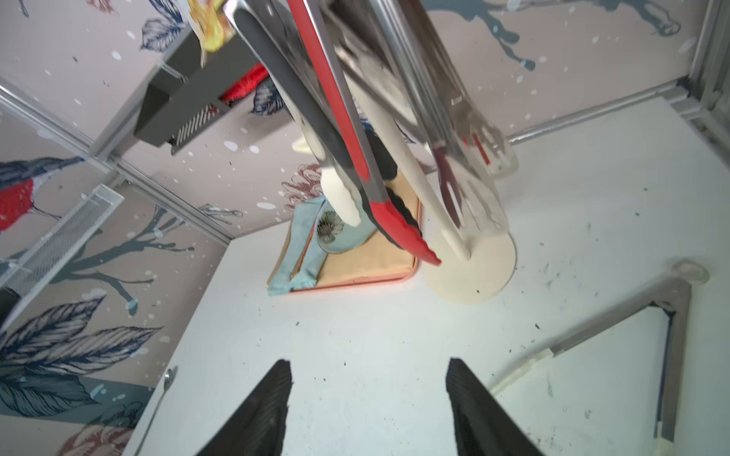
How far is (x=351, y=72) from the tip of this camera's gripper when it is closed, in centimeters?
15.9

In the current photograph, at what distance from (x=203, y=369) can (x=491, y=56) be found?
85.8 centimetres

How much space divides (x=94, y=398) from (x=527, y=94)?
1.154 metres

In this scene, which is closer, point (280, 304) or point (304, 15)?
point (304, 15)

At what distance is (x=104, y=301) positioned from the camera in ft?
2.214

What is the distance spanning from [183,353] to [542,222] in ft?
2.884

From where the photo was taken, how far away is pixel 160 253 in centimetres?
79.7

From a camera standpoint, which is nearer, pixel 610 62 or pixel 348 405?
pixel 348 405

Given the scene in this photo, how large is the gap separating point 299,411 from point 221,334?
0.346 m

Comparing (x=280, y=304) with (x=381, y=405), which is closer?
(x=381, y=405)

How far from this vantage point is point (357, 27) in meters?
0.155

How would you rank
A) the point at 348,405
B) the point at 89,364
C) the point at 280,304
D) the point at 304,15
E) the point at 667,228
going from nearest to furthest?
1. the point at 304,15
2. the point at 667,228
3. the point at 348,405
4. the point at 280,304
5. the point at 89,364

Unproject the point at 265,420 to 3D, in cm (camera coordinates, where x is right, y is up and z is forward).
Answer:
(-3.1, -5.6, 7.8)

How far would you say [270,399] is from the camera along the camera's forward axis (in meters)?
0.082

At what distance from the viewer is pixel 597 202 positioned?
1.125 feet

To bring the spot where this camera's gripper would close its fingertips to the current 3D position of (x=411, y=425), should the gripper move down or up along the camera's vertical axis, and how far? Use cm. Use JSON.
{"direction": "down", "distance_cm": 18.5}

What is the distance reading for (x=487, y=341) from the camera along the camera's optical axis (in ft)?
1.071

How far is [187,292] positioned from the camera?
32.91 inches

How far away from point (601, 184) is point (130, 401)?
1.119m

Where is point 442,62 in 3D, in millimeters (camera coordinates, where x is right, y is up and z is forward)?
(49, 98, 166)

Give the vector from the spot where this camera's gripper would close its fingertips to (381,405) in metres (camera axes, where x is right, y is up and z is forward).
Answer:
(0.021, -0.182, 0.258)

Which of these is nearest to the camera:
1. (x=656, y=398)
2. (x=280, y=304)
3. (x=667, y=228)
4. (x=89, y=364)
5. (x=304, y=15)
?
(x=304, y=15)

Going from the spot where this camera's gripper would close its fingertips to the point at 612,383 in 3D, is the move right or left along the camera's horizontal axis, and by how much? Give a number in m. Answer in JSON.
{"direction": "right", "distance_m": 0.238}

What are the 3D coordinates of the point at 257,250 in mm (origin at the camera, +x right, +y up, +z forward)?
(-330, -71, 780)

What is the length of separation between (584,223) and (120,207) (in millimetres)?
1075

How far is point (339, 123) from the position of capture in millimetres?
165

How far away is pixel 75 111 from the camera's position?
0.631 metres
